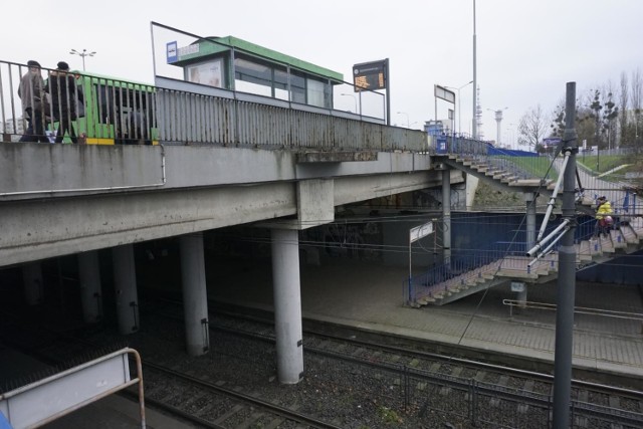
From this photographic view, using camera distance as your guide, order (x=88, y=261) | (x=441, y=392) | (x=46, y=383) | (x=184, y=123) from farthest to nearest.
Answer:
(x=88, y=261) > (x=441, y=392) > (x=184, y=123) > (x=46, y=383)

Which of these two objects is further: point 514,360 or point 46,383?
point 514,360

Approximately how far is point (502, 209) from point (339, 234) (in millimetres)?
7904

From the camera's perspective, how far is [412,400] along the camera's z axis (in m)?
9.52

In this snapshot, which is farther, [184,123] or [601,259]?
[601,259]

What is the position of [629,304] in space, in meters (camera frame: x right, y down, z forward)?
(10.13, 2.97, 14.46)

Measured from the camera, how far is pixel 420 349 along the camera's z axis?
12320 millimetres

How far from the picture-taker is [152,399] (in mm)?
9852

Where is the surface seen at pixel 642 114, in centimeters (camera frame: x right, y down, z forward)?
(2724, -853, 3731)

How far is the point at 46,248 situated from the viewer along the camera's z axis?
5352mm

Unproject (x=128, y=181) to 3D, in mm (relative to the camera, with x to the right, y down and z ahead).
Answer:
(-2650, -454, 6023)

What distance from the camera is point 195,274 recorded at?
1229cm

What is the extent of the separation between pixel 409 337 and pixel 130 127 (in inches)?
365

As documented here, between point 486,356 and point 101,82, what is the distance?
1059 centimetres

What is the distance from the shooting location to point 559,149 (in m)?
7.07

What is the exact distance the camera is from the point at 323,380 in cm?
1061

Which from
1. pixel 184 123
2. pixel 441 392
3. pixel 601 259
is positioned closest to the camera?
pixel 184 123

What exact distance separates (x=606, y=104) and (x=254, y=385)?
5423cm

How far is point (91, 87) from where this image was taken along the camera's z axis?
238 inches

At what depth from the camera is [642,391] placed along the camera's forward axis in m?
9.63

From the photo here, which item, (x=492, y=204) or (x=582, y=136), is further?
(x=582, y=136)

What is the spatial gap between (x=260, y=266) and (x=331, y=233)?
397cm

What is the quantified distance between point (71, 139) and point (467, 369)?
9.96m
